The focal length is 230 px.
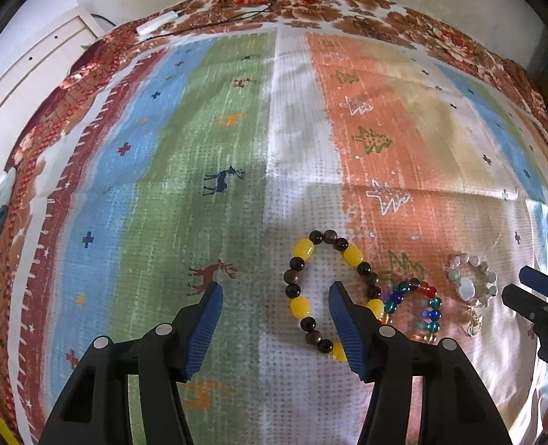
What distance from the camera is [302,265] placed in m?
0.14

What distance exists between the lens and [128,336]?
0.12 meters

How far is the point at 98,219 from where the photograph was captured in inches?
6.76

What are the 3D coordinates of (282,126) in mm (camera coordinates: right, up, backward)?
(8, 95, -212)

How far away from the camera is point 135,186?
18.6 cm

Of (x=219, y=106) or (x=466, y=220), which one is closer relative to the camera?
(x=466, y=220)

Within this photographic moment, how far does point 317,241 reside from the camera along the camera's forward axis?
15.3cm

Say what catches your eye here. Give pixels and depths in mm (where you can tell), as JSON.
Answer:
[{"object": "white cabinet", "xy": [24, 69]}, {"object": "floral-bordered blanket", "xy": [400, 21]}, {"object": "yellow-and-dark bracelet", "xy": [301, 274]}, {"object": "multicoloured glass-bead bracelet", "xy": [423, 304]}, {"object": "pastel bracelet", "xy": [470, 283]}, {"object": "striped cloth", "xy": [234, 154], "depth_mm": 196}]

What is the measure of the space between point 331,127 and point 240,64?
7.55 inches

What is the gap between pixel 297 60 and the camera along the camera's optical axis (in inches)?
11.04

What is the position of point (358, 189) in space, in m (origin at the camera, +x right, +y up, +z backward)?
(0.070, 0.028, -0.178)

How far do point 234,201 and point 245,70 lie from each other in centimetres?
22.2

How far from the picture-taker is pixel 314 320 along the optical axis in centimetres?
12.8

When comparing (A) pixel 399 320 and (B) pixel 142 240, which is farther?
(B) pixel 142 240

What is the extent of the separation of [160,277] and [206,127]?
0.512 ft

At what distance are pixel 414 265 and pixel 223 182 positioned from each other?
0.17 m

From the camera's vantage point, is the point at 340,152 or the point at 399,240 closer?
the point at 399,240

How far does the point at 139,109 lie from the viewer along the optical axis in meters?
0.25
